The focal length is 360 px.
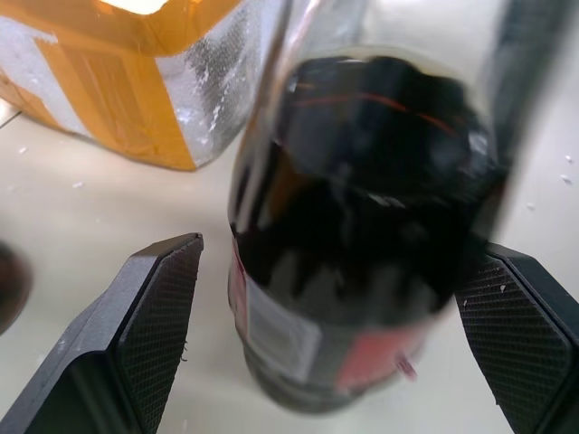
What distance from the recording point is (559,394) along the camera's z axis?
6.0 cm

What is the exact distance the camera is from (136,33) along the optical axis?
125 millimetres

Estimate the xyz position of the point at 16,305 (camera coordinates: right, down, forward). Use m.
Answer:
(-0.120, 0.038, 0.155)

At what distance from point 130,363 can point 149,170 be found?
0.16 m

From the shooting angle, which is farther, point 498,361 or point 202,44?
point 202,44

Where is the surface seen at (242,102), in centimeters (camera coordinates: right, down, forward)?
(-2.7, -6.7, 20.5)

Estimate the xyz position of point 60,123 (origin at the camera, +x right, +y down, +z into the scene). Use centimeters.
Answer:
(-13.1, -5.4, 20.1)

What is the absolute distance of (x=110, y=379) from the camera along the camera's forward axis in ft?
0.20

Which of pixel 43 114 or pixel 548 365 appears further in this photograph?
pixel 43 114

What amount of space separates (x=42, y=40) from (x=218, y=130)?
83mm

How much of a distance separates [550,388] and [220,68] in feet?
0.54

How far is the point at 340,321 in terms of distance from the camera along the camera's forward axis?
70 millimetres

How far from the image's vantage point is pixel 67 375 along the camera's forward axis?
5.5 cm

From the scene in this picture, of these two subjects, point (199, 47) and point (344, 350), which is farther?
point (199, 47)

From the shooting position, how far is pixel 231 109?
19.6cm

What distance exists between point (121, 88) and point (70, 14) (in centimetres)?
3.1

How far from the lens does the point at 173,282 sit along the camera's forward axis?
79mm

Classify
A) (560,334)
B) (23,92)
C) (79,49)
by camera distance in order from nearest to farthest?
(560,334) < (79,49) < (23,92)

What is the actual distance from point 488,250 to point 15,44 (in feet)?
0.66

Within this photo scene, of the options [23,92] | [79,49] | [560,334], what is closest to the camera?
[560,334]

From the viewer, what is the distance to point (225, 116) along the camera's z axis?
19.2cm

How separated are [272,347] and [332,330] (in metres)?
0.02

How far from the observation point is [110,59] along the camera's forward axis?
13.9cm
